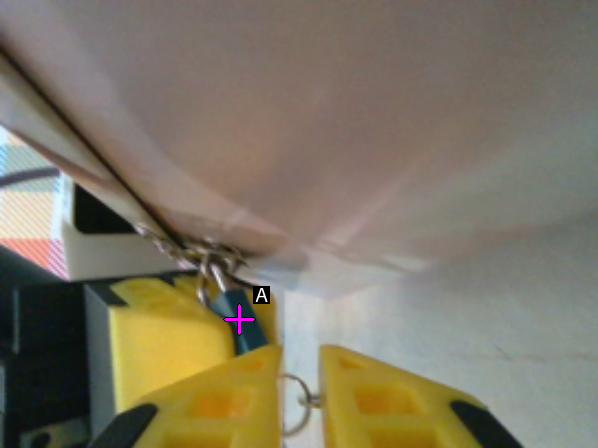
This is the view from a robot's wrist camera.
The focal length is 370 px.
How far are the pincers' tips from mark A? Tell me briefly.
Roughly 0.8 inches.

